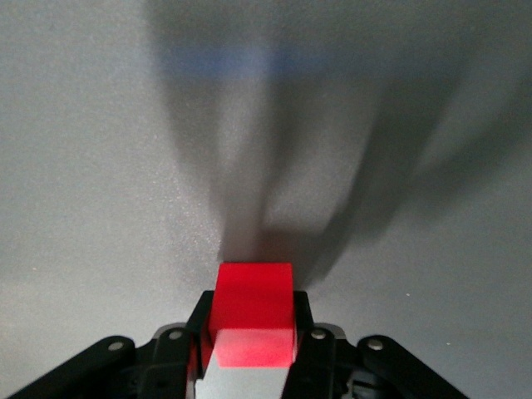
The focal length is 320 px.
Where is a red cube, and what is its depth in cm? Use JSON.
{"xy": [253, 314], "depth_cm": 13.4}
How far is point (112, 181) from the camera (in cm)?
13.2
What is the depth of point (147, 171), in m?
0.128
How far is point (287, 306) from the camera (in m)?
0.137
